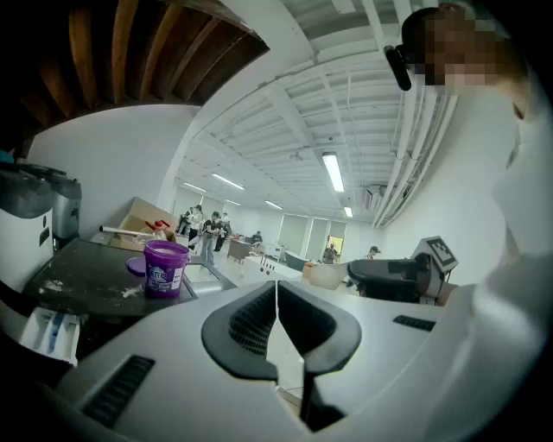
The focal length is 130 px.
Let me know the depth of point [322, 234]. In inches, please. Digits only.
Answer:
190.1
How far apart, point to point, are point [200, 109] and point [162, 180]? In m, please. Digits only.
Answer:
1.019
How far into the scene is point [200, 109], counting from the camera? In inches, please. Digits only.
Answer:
48.5
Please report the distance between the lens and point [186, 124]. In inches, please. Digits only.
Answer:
51.5
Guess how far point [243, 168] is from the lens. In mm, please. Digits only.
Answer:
3374
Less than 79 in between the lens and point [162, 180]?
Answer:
Yes.
